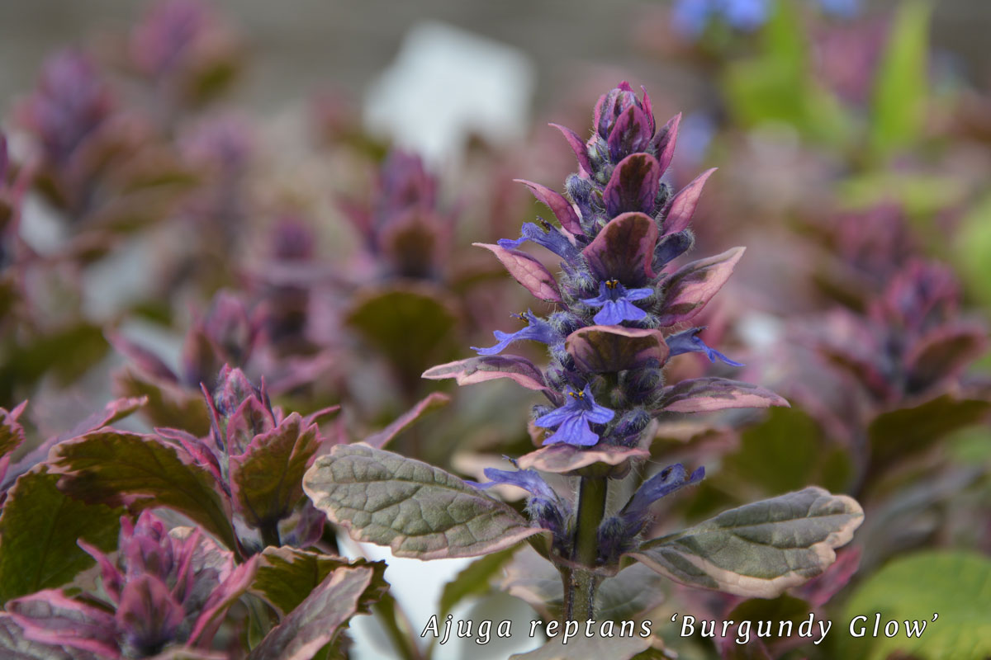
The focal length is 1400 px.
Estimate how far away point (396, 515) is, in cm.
24.5
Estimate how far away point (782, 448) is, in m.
0.347
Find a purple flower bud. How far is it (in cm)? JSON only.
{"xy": [66, 105], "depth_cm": 43.4}
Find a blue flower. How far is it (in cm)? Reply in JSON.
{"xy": [538, 501], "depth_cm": 26.0}
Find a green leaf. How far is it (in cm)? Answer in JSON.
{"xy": [410, 506], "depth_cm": 24.7}
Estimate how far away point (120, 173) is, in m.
0.420
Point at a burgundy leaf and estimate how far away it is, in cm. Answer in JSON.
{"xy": [615, 347], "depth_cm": 24.4}
